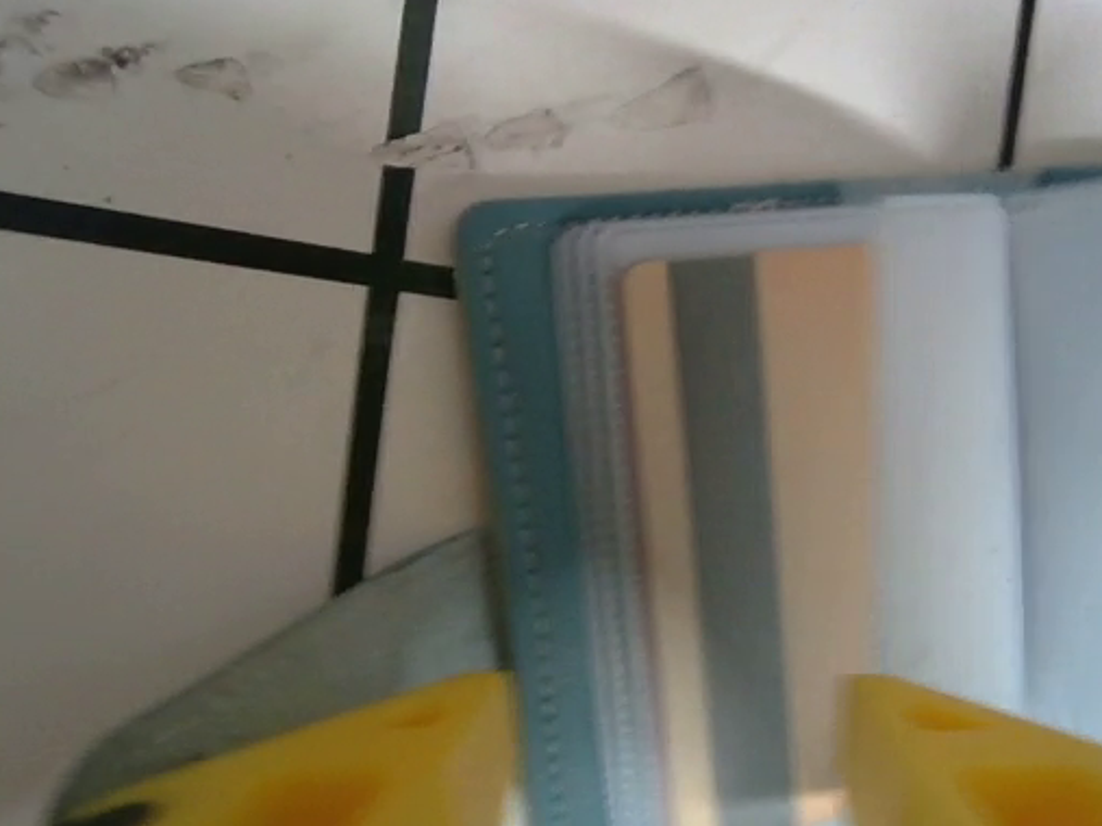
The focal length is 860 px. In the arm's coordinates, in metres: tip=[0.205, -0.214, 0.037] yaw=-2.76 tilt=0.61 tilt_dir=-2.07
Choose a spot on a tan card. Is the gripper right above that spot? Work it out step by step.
Tan card: at (744, 548)
Where the gripper would land: (603, 654)
Error right in the image ≈ 0.021 m
Error up in the image ≈ 0.012 m
Image right, in the arm's axes = (cos(yaw), sin(yaw)) = (cos(-2.76), sin(-2.76)) = (-0.928, -0.372)
Image up, in the arm's axes = (-sin(yaw), cos(yaw)) = (0.372, -0.928)
Move = error right × image right + error up × image up = 0.021 × (-0.928, -0.372) + 0.012 × (0.372, -0.928) = (-0.015, -0.019) m
Target = tip + move = (0.205, -0.214) + (-0.015, -0.019) = (0.190, -0.233) m
Distance to move = √((-0.015)² + (-0.019)²) = 0.024 m
Lined up (within 0.02 m)? 0.024 ≥ 0.02, so no
